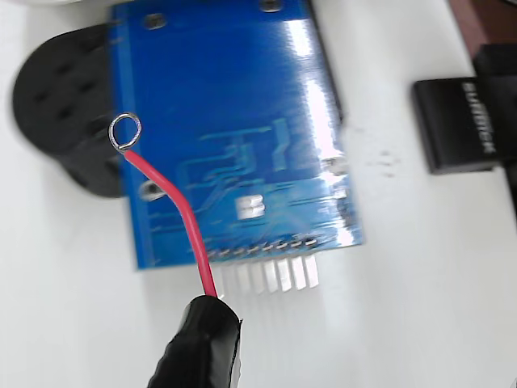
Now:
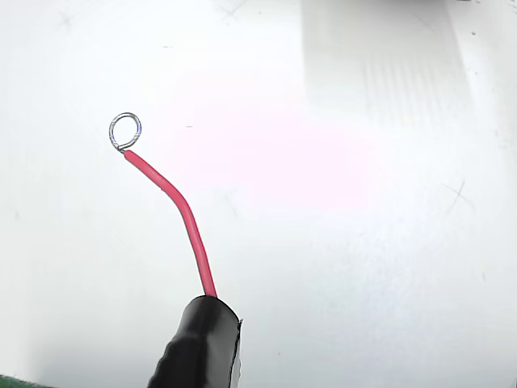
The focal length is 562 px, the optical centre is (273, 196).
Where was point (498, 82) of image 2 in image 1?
[355, 295]
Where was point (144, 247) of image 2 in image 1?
out of view
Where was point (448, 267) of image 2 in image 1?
out of view
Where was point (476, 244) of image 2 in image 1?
out of view
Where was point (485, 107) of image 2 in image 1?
[336, 335]
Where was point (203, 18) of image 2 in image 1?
[36, 259]
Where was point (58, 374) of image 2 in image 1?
out of view
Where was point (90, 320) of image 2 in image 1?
out of view
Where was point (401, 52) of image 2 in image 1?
[239, 281]
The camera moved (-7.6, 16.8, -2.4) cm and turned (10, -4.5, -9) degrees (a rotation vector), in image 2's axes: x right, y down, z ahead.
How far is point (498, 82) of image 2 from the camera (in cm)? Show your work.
Match in image 1: (355, 295)
Lens distortion: too large to triangulate
Estimated depth ≈ 28.2 cm
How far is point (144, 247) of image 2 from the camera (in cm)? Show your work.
Match in image 1: out of view, so can't triangulate
Estimated depth ≈ 24.9 cm
